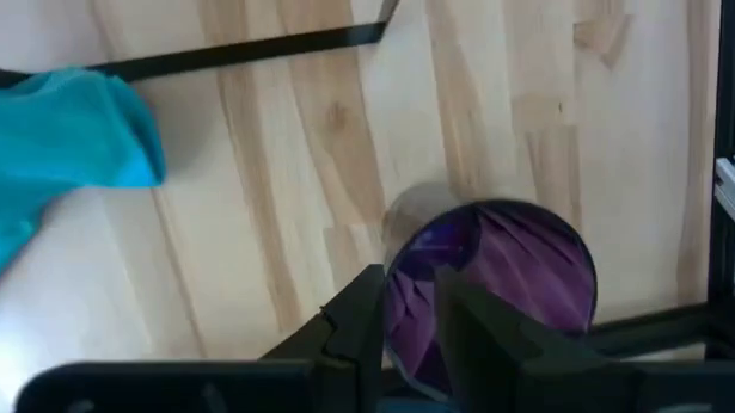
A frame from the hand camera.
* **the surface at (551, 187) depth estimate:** 0.283 meters
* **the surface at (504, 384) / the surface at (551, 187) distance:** 0.253 meters
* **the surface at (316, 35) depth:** 0.245 meters
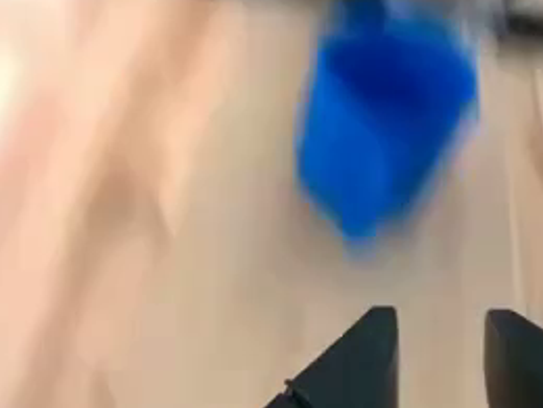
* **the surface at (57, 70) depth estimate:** 0.684 meters
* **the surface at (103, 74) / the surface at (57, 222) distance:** 0.182 meters
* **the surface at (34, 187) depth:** 0.594 meters
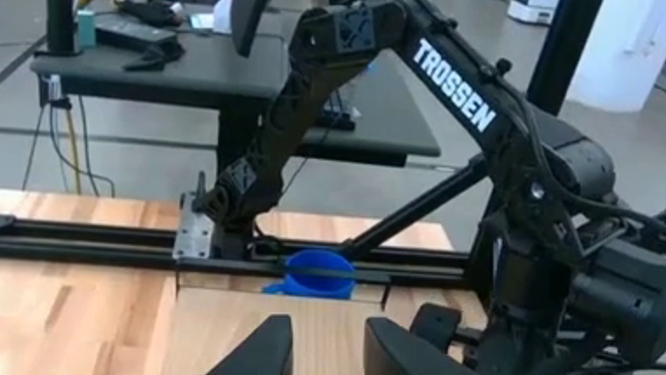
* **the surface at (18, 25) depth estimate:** 4.640 meters
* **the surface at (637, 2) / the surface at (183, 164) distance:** 3.043 meters
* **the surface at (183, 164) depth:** 2.858 meters
